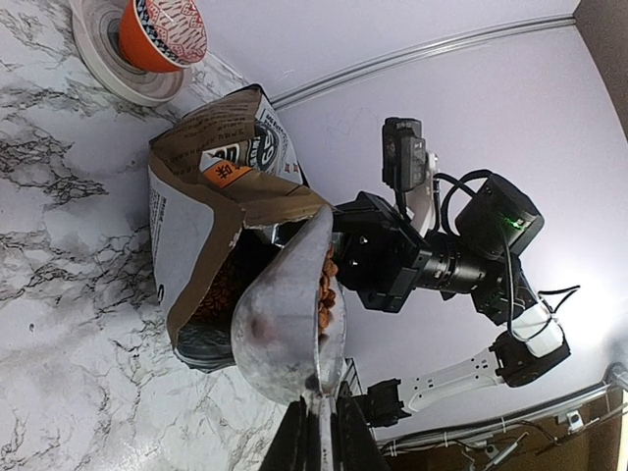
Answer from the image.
<question>Given the surface at [593, 170] and the surface at [49, 183], return the one farther from the camera.</question>
<answer>the surface at [593, 170]</answer>
<question>Find the depth of the surface at [488, 296].</question>
<answer>30.2cm</answer>
<question>Give me the range from the camera to the surface at [221, 78].</question>
<answer>56.3cm</answer>
